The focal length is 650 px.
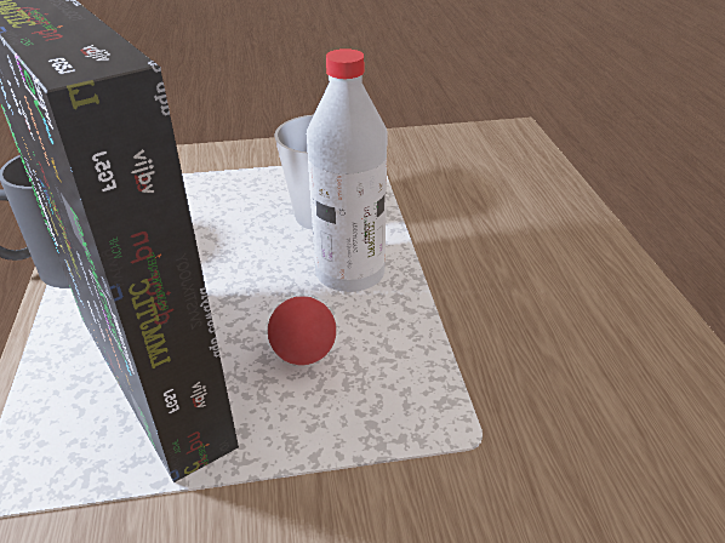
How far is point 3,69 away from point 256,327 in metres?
0.287

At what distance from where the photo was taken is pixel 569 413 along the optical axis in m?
0.504

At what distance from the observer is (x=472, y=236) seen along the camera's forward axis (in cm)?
69.2

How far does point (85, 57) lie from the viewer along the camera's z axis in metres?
0.308

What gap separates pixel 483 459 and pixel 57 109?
0.357 meters

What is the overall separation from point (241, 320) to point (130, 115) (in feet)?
1.006

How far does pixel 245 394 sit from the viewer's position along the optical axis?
519mm

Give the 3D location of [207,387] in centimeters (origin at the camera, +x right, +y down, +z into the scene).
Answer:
(-10.1, 7.6, 42.7)

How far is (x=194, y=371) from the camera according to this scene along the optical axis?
1.353 feet

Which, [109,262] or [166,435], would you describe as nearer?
[109,262]

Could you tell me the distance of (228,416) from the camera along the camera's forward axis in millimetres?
454

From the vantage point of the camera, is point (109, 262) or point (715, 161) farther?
point (715, 161)

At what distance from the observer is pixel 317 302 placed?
52.7 centimetres

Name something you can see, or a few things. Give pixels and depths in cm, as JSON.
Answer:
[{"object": "bottle", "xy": [348, 179], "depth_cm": 54.2}, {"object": "box", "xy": [113, 209], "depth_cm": 32.3}, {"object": "ball", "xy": [302, 330], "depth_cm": 50.8}]

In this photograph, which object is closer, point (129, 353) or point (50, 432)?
point (129, 353)

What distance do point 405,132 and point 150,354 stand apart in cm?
58.4

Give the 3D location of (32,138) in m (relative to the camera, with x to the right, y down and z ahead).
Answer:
(-0.194, -0.078, 0.383)

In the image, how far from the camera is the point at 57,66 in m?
0.300
